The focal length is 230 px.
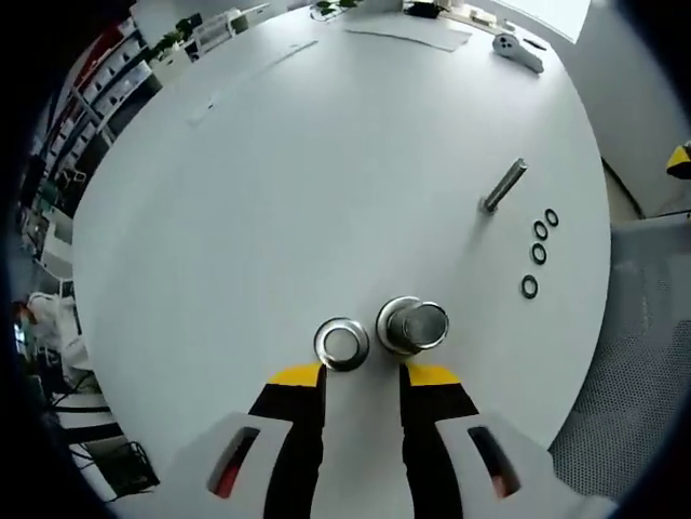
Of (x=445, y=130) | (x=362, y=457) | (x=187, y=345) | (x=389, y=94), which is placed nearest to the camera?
(x=362, y=457)

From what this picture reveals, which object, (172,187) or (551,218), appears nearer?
(551,218)

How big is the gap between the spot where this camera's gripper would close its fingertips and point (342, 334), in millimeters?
25

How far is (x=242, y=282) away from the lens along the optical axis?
16.1 cm

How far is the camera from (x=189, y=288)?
16.3 cm

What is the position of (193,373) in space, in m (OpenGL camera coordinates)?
(-0.143, -0.096, -0.142)

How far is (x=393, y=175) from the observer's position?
7.06 inches

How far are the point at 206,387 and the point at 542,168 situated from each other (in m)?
0.398

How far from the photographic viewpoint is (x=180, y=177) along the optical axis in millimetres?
203

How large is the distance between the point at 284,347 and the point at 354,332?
0.051 meters

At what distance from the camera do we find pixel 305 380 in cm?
8.5

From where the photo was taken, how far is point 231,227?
17.6cm

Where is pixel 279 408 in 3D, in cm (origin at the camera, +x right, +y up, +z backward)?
(-2.9, -5.2, -6.6)

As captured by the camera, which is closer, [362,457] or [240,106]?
[362,457]

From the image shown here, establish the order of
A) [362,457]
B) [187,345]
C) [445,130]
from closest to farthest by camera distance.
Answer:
[362,457], [187,345], [445,130]

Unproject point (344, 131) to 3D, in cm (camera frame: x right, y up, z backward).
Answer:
(-1.4, 12.8, -19.8)

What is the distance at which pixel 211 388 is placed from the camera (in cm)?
13.8

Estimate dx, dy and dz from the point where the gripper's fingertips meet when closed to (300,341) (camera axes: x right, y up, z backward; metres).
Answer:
(-0.038, -0.004, -0.024)

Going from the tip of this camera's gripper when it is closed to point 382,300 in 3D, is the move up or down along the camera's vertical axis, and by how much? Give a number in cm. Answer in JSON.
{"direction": "up", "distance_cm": 2.5}

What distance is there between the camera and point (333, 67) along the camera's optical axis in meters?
0.244

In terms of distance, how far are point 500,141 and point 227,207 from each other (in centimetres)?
28.9

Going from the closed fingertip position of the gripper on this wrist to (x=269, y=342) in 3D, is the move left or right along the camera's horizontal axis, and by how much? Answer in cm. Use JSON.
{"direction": "left", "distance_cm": 6.2}

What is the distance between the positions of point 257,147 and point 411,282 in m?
0.201

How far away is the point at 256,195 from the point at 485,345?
0.222 metres

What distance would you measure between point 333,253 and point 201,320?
12.7 centimetres

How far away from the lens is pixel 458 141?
0.620 feet

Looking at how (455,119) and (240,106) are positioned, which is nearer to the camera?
(455,119)
